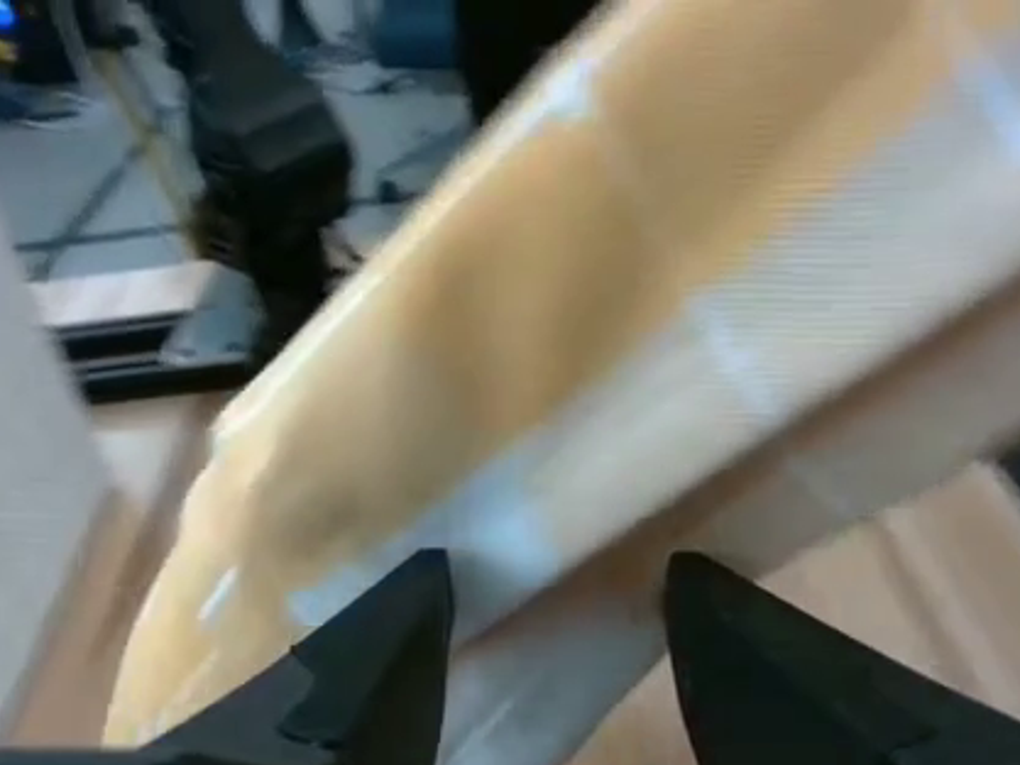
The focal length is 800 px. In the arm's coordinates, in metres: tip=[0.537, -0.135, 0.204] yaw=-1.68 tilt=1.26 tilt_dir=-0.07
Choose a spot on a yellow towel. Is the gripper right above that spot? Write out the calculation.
Yellow towel: at (676, 318)
Where the gripper would land: (559, 585)
Error right in the picture ~ 0.016 m
Error up in the picture ~ 0.011 m
Picture right, in the arm's axes = (cos(yaw), sin(yaw)) = (cos(-1.68), sin(-1.68)) = (-0.109, -0.994)
Picture up, in the arm's axes = (-sin(yaw), cos(yaw)) = (0.994, -0.109)
Move = error right * picture right + error up * picture up = 0.016 * (-0.109, -0.994) + 0.011 * (0.994, -0.109) = (0.009, -0.017) m
New position = tip + move = (0.537, -0.135) + (0.009, -0.017) = (0.546, -0.152) m
Length of the move = sqrt(0.009**2 + (-0.017)**2) = 0.019 m
Lined up (within 0.02 m)? 0.019 < 0.02, so yes
